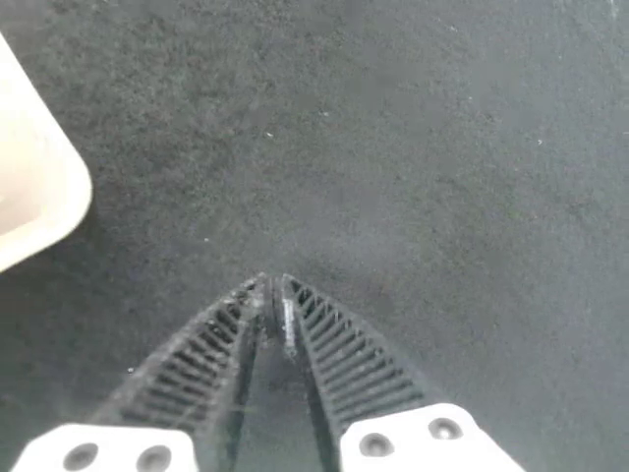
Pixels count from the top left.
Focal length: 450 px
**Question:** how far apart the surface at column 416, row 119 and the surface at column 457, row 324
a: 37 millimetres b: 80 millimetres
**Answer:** b

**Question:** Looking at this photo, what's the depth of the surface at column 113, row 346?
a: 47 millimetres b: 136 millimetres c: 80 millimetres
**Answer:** b

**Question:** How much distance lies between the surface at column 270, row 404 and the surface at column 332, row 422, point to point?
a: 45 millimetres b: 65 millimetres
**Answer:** b

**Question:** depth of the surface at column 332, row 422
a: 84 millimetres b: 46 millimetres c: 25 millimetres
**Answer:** a

